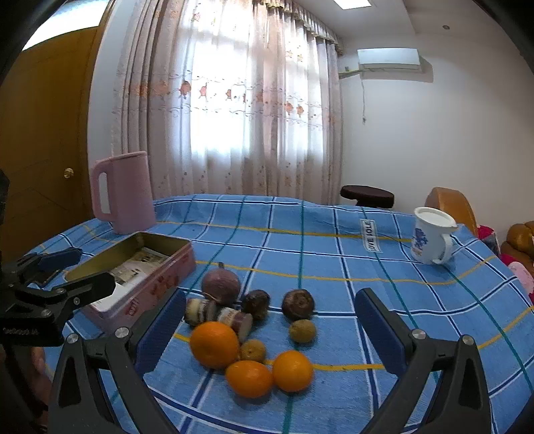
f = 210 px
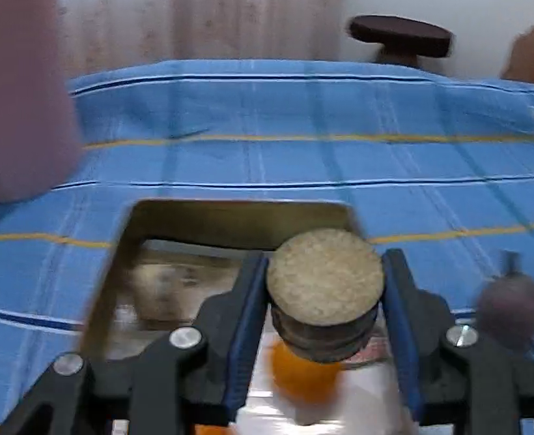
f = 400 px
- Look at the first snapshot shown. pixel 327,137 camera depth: 2.098 metres
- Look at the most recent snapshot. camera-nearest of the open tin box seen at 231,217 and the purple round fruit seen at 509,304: the purple round fruit
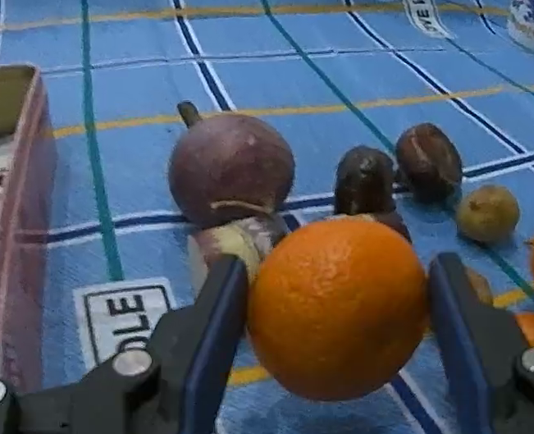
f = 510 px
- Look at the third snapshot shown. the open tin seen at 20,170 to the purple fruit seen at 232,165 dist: 0.080 metres
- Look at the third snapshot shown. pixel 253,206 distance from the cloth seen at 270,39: 0.228 metres
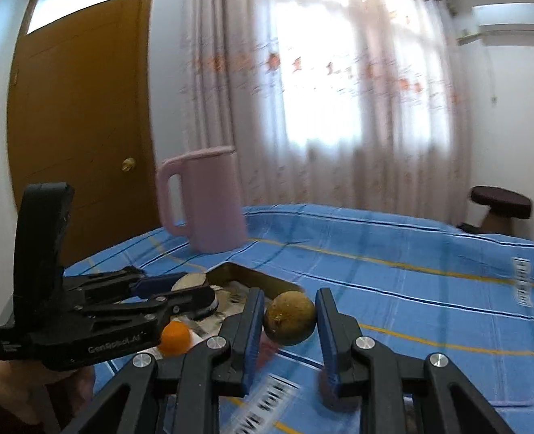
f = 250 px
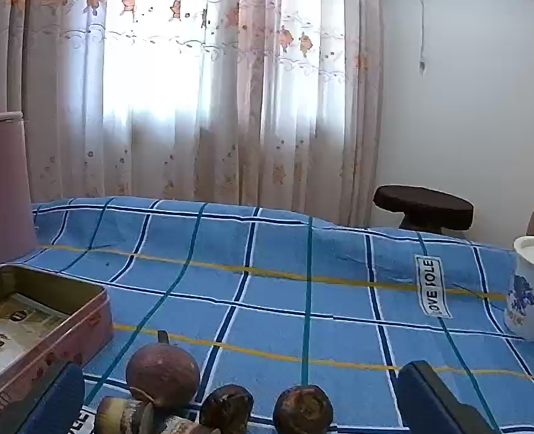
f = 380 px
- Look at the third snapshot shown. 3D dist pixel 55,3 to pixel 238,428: 0.362 metres
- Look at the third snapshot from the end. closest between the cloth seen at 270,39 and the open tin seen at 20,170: the open tin
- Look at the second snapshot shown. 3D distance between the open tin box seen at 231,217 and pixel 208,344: 0.182 metres
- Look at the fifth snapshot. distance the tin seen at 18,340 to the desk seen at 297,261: 0.334 metres
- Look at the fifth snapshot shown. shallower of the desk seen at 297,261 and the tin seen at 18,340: the tin
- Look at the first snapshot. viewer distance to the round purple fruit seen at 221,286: 0.232 metres
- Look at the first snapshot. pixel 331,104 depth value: 2.034 metres
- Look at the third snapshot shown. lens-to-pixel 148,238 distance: 0.204 metres
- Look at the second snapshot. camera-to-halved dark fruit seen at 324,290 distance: 0.109 metres
